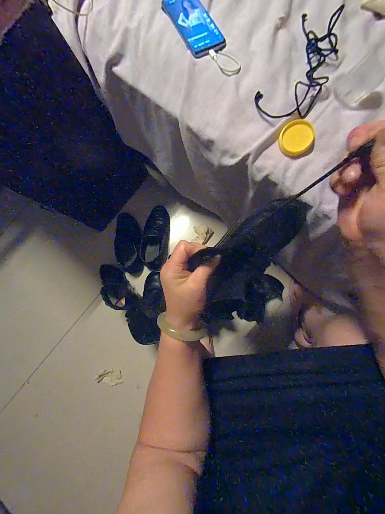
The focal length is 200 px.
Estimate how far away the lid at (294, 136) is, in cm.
34.9
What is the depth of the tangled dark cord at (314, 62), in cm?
34.8
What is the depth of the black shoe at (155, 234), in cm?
86.8
